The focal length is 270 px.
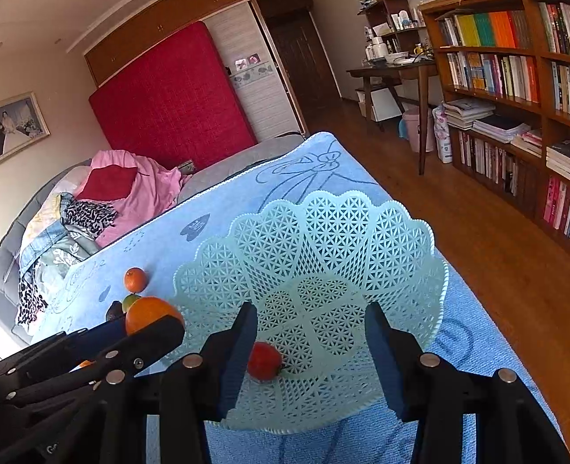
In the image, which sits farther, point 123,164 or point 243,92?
point 243,92

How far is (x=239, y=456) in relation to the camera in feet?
0.458

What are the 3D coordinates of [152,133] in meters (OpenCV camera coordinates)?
(-1.649, -1.209, 2.889)

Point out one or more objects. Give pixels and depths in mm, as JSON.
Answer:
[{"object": "basket", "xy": [334, 235], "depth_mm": 259}, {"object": "wooden floor", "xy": [510, 270], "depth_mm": 829}, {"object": "red tomato", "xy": [264, 367], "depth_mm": 169}]

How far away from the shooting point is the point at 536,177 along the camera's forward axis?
85.8 cm

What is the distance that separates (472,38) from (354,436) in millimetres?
1687

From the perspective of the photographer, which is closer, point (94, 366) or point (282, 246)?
point (94, 366)

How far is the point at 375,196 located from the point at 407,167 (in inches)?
69.26

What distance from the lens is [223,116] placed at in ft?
9.459

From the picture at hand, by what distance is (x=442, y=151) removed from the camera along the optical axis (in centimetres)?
163.1

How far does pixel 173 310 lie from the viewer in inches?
6.11

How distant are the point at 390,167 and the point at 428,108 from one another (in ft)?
1.841

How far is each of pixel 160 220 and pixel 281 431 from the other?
0.576 metres

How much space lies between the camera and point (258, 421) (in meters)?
0.116

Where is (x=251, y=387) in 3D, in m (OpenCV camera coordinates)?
(-0.026, 0.108, 0.167)

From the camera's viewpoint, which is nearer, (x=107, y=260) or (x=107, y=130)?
(x=107, y=260)

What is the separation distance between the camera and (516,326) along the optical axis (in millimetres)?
648

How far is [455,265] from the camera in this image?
39.03 inches
